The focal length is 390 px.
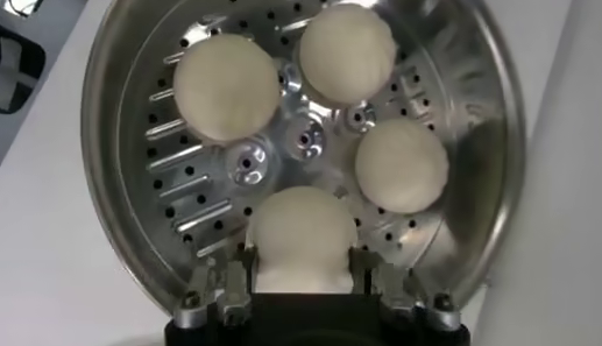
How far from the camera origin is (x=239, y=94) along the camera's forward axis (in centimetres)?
26.6

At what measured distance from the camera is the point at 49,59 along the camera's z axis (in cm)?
83.5

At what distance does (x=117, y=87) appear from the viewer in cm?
26.1

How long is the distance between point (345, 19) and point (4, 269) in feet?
1.319

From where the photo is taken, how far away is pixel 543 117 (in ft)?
1.914

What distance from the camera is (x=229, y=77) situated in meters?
0.265

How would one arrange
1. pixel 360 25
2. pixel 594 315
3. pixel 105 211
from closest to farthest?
pixel 105 211 < pixel 360 25 < pixel 594 315

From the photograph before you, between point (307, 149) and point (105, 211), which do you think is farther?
point (307, 149)

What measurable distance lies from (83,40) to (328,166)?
30.8 cm

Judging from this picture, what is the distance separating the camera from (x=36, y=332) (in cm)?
37.8

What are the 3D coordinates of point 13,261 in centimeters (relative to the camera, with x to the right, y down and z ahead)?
(-29.1, 8.9, 37.6)

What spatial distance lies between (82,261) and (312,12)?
338 mm

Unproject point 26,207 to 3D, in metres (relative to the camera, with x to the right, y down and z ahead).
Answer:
(-0.282, 0.036, 0.383)

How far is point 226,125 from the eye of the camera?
0.872ft

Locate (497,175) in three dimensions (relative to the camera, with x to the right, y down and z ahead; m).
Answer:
(0.150, 0.002, 0.299)

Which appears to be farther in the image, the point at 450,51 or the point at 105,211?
the point at 450,51

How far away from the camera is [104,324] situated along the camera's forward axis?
0.397 metres

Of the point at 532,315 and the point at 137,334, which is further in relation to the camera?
the point at 532,315

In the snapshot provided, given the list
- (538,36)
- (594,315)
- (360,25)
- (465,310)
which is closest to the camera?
(360,25)

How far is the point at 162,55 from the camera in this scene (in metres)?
0.292

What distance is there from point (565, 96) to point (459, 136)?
34.5 centimetres

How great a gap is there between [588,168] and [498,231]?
0.289m

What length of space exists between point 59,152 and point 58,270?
124 millimetres
